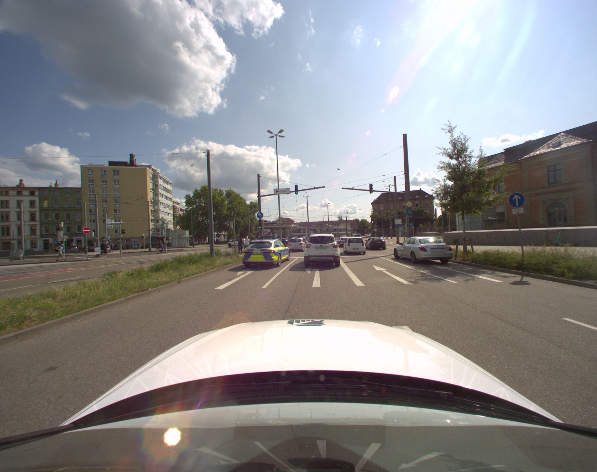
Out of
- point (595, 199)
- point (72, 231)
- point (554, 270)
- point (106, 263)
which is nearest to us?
point (554, 270)

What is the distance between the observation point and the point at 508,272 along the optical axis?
868 cm

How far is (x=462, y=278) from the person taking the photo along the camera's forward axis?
7.76 metres

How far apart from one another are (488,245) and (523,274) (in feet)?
48.9

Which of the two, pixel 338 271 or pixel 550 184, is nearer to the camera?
pixel 338 271

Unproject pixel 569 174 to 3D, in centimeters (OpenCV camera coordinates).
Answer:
(3282, -729, 2742)

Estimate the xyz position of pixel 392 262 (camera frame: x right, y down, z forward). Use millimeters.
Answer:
(5101, 1565, 12729)

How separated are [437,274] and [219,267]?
9586 millimetres

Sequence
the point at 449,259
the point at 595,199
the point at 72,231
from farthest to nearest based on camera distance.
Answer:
the point at 72,231, the point at 595,199, the point at 449,259

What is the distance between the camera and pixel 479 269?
31.2 feet

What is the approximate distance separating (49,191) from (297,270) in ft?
271

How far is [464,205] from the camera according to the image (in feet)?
38.4

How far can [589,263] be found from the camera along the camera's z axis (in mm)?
6766

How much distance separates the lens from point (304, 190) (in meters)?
20.5

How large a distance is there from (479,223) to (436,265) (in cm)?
2427

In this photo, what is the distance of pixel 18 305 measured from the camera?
5.20 metres

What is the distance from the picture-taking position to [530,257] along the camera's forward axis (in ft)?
27.1

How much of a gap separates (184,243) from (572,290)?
60.7 m

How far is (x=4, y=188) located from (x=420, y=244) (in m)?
93.1

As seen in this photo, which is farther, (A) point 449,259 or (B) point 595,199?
(B) point 595,199

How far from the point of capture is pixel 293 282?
761cm

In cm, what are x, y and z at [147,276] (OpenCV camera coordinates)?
(-597, 157, 861)

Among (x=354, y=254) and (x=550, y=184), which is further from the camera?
(x=550, y=184)
